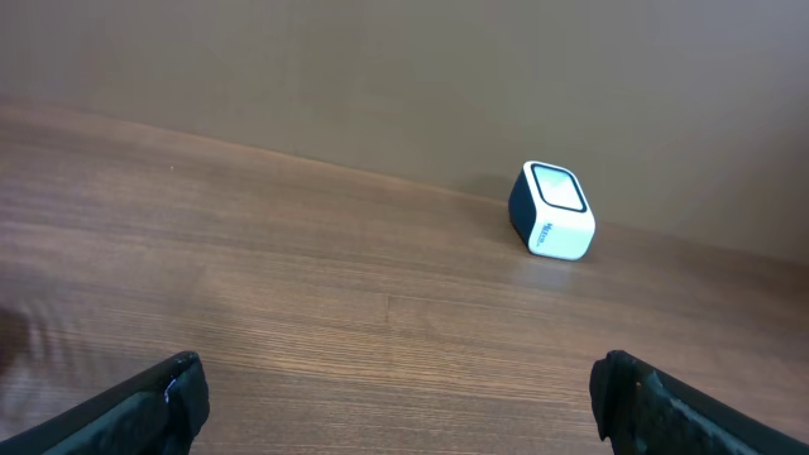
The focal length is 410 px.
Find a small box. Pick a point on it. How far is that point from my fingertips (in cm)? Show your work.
Where the fingertips would meet: at (401, 373), depth: about 9.5 cm
Small box: at (549, 209), depth: about 52.4 cm
Ahead = object depth - fingertip depth = 52.4 - 9.5 = 42.9 cm
Right of the fingertips: about 18.5 cm
Down from the fingertips: about -5.8 cm
Straight-line distance = sqrt(ahead^2 + right^2 + down^2) = sqrt(42.9^2 + 18.5^2 + (-5.8)^2) = 47.1 cm
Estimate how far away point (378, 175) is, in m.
0.626
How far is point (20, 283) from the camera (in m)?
0.293
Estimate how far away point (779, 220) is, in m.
0.747
